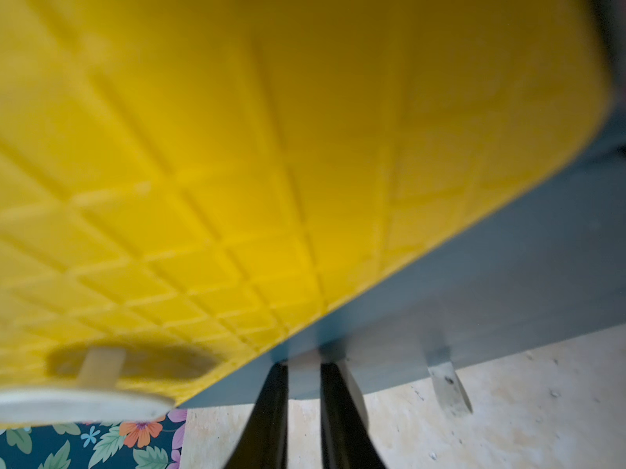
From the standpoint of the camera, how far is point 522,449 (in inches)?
5.62

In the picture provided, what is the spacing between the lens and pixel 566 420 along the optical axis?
13.4 centimetres

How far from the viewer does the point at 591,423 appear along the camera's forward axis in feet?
0.419

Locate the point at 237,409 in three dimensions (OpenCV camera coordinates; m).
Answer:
(-0.111, 0.237, 0.381)

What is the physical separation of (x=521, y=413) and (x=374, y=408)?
9.8 cm

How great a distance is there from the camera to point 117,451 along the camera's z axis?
0.569 metres

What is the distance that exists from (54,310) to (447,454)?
21.0 cm

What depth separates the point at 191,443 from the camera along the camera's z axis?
0.500m

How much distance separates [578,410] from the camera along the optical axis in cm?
13.2

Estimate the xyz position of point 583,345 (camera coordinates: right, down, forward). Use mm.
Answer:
(130, 50, 135)

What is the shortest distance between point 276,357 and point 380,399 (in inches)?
6.20

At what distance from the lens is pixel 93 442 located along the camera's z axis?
554 millimetres

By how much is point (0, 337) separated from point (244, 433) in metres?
0.053

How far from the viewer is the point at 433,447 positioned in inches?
6.87

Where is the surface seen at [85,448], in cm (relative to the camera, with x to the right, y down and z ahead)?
(-48.5, 42.4, 54.3)

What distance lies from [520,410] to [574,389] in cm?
2.7

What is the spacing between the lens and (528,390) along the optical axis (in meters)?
0.147
